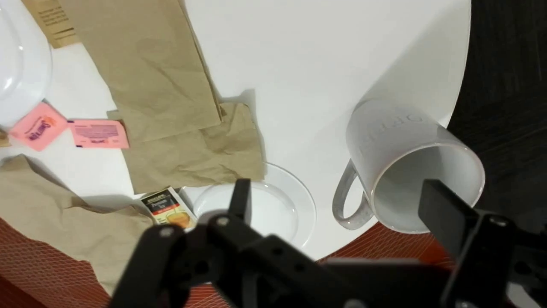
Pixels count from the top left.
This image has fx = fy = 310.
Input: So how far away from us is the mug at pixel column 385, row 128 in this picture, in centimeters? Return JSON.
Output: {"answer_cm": 26.3}
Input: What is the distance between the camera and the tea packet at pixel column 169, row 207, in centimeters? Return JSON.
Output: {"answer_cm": 38.5}
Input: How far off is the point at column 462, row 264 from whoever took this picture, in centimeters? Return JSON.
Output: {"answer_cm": 8.6}
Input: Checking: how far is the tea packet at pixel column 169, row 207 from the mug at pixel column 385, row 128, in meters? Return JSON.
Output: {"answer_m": 0.268}
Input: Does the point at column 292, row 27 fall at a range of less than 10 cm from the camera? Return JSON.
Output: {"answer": false}
